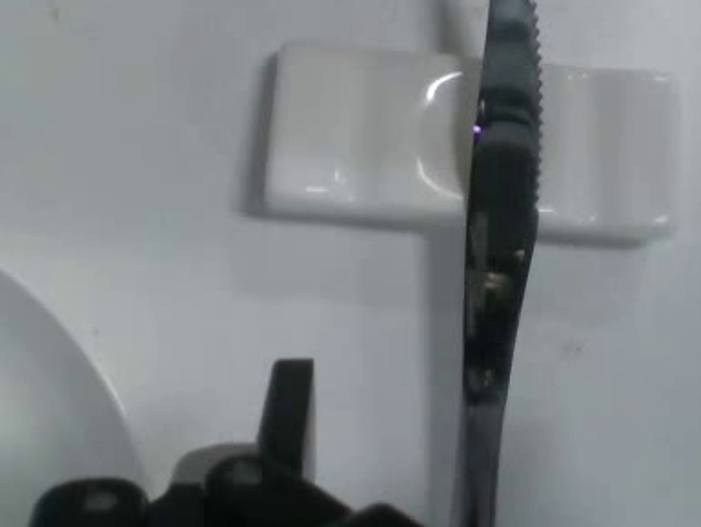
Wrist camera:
> Distance of point (37, 394) from the lens? Reply in plain English.
In camera coordinates, point (37, 394) has a depth of 27.0 cm.
> Distance of point (516, 301) from the lens? Reply in plain English.
In camera coordinates, point (516, 301) has a depth of 27.6 cm.
> Distance of point (381, 434) from the lens? Reply in plain English.
In camera coordinates, point (381, 434) has a depth of 28.7 cm.
